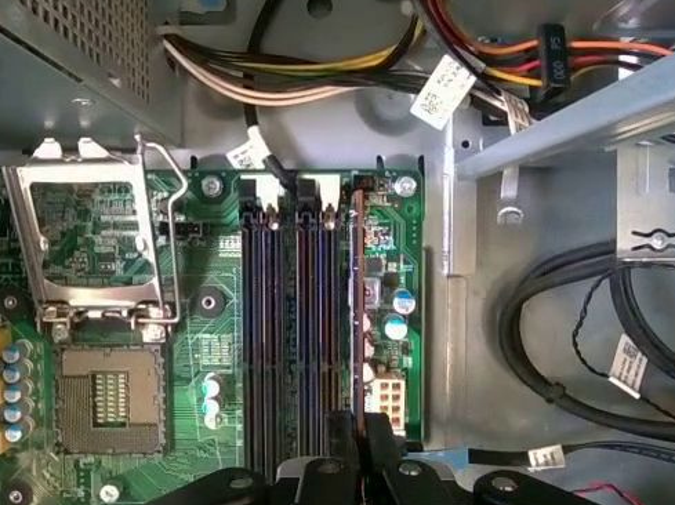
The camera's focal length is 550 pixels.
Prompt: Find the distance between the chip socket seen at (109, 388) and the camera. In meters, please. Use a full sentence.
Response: The chip socket seen at (109, 388) sits 0.204 m from the camera.

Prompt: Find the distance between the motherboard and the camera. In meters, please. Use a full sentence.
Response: The motherboard sits 0.205 m from the camera.

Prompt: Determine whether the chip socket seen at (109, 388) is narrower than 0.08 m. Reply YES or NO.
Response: YES

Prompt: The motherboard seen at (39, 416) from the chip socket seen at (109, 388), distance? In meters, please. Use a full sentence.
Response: Measured in 3D, the distance from the motherboard seen at (39, 416) to the chip socket seen at (109, 388) is 0.029 m.

